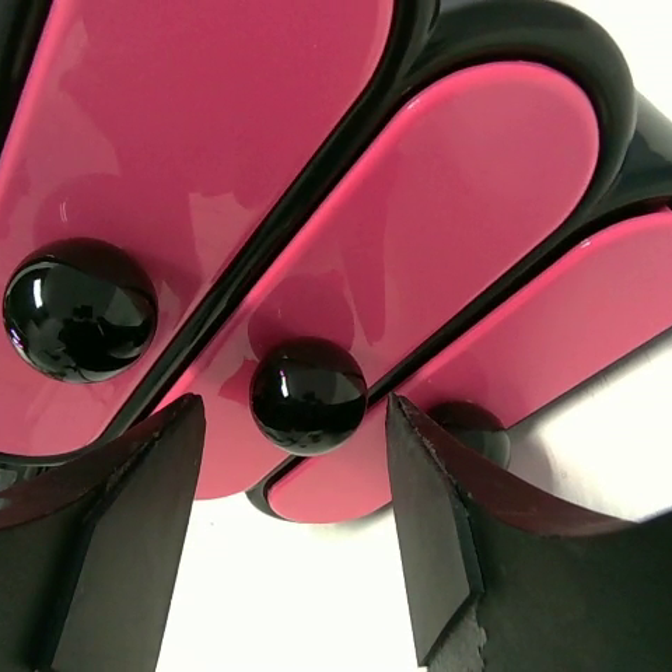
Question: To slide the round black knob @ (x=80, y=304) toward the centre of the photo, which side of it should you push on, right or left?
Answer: Left

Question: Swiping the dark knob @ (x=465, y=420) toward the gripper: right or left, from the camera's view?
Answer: Left

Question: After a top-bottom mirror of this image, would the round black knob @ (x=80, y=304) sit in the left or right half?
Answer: Left

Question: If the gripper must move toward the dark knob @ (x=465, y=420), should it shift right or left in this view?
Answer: Right

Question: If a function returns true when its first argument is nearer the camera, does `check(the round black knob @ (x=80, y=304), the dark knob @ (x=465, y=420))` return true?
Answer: Yes

